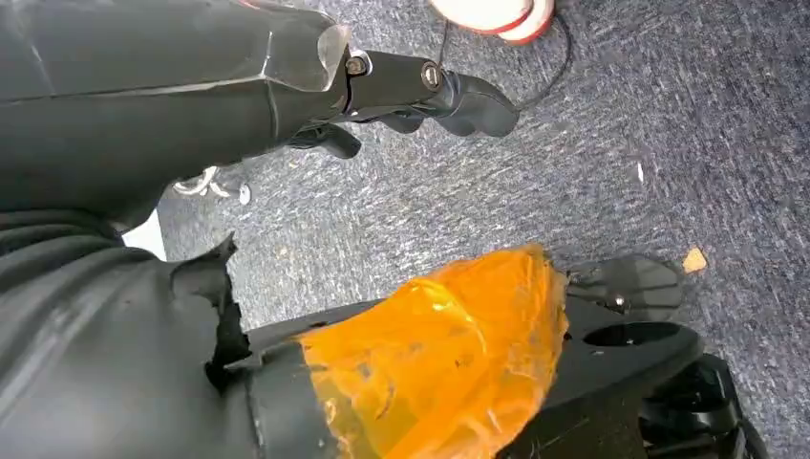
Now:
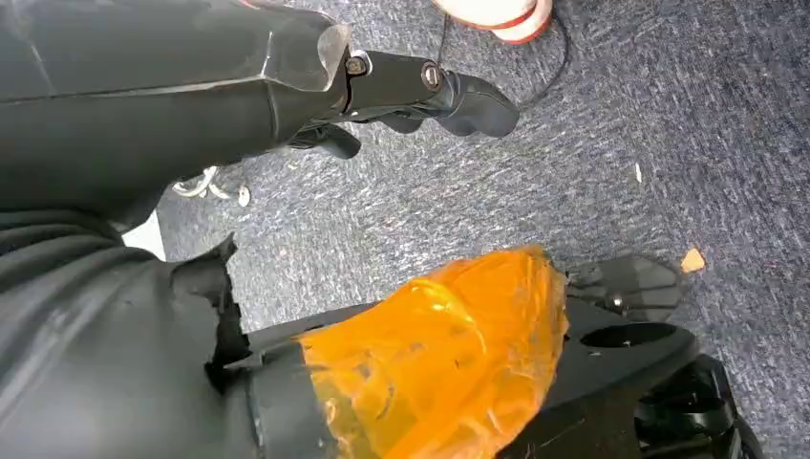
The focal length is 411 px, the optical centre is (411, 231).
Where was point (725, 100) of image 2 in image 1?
[728, 100]
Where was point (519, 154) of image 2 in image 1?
[520, 153]
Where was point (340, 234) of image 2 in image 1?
[341, 233]
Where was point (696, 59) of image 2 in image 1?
[699, 58]
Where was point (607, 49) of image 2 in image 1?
[609, 48]
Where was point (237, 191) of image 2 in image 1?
[238, 189]
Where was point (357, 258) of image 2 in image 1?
[358, 257]
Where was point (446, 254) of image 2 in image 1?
[447, 253]
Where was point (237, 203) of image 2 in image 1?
[238, 201]
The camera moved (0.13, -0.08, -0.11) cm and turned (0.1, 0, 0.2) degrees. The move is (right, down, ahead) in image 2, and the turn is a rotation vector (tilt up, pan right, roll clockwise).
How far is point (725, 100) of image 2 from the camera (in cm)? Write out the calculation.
In image 1: (728, 100)
Lens distortion: small
Corrected for the turn = (728, 100) rotated by (-0.1, 0, -0.2) degrees = (727, 100)
Shift in x = 727 - 725 = 2 px, too small to triangulate
Estimated depth ≈ 46.1 cm
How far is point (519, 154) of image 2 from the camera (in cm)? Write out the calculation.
In image 1: (520, 153)
Lens distortion: small
Corrected for the turn = (520, 153) rotated by (-0.1, 0, -0.2) degrees = (520, 153)
Shift in x = 520 - 519 = 1 px, too small to triangulate
Estimated depth ≈ 59.8 cm
